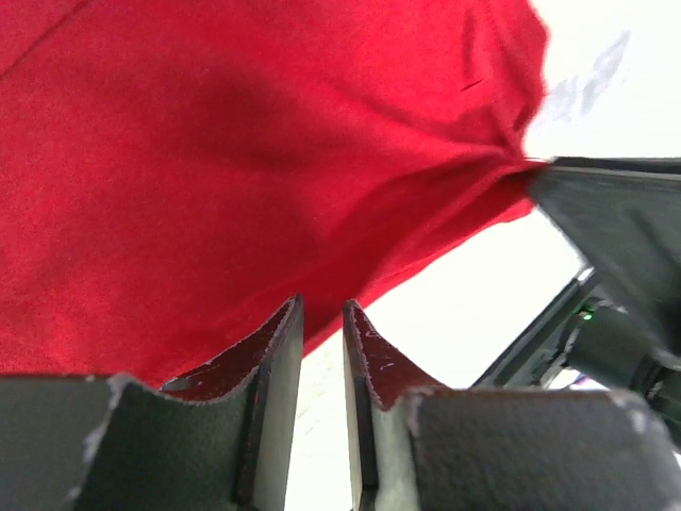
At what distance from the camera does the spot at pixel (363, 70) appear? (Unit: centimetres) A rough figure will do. 15 centimetres.
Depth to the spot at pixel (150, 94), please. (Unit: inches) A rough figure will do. 5 inches.
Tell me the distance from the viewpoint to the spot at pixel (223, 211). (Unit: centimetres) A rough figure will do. 14 centimetres.
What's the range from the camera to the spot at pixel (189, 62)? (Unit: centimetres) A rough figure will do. 12 centimetres.
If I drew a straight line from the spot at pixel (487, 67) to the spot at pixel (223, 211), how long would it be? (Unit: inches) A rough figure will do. 5 inches.
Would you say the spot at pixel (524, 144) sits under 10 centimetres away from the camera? No.
